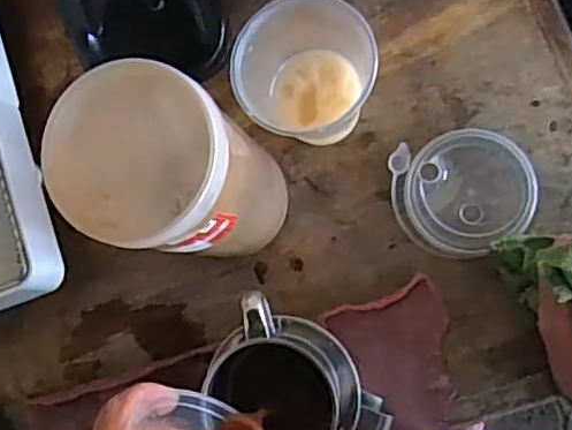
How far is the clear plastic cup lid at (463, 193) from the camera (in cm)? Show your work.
Endpoints: (390, 193), (539, 193)
Real size: about 10.6 cm
Size in pixels = 539 - 390 = 149 px
Focal length: about 710 px
Depth = focal length * real size / size in pixels = 710 * 10.6 / 149 = 50.5 cm
